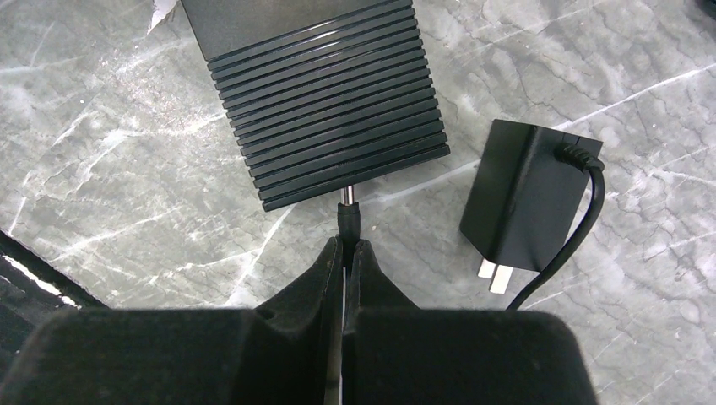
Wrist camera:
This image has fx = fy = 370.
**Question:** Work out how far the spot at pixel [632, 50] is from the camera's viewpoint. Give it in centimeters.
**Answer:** 14.3cm

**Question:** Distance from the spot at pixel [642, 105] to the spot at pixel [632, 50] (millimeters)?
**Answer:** 23mm

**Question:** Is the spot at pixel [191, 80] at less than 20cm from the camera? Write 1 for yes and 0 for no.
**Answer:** 1

